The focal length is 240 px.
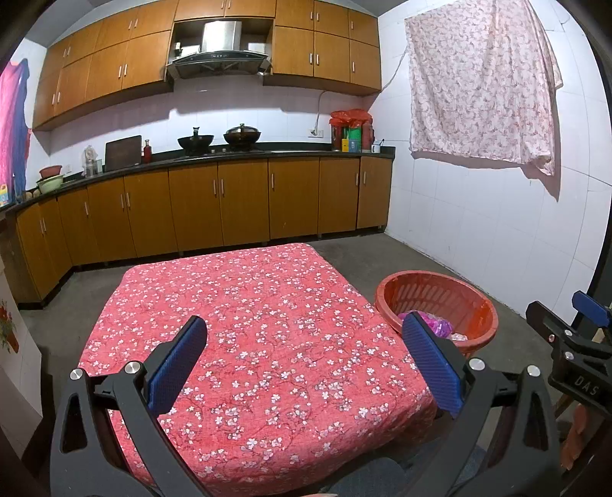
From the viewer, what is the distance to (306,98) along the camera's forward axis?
6.730ft

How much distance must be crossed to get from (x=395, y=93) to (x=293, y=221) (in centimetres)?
155.4

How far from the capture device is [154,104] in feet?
5.140

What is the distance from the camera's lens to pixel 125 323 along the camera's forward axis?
1.085ft

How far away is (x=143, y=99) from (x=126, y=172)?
2.974ft

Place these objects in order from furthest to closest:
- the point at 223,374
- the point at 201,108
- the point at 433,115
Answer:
the point at 201,108
the point at 433,115
the point at 223,374

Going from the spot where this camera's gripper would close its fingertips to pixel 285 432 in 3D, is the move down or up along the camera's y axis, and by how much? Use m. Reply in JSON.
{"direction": "down", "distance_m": 0.165}

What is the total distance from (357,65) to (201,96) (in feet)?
4.903

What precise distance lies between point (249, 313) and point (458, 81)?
72.70 inches

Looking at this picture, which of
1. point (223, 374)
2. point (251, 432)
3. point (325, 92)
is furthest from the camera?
point (325, 92)

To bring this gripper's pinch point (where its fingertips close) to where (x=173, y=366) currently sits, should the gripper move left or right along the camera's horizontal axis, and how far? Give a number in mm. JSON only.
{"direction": "left", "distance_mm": 51}

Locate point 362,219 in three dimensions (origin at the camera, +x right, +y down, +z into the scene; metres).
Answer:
(0.523, -0.266, 2.125)

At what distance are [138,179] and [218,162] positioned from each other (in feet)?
2.069

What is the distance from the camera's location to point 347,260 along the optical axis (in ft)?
5.670

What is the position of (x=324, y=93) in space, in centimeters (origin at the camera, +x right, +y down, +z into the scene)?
(20.1, -162.5, 207.9)

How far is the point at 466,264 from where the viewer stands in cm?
139.8

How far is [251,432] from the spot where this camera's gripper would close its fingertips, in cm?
18.7

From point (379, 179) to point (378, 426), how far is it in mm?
2084

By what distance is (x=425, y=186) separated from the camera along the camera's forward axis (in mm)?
1683

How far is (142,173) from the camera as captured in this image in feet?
4.415

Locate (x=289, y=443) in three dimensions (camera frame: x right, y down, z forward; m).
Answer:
(-0.017, 0.205, 0.185)

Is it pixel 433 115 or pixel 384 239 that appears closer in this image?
pixel 433 115

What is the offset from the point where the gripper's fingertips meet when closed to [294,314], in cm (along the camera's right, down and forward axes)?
(-1.8, 8.0, 27.0)

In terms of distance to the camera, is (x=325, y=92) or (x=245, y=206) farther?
(x=325, y=92)

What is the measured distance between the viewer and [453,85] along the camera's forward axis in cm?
111.6

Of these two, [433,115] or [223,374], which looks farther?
[433,115]

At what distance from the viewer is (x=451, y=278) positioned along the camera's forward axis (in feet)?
1.679
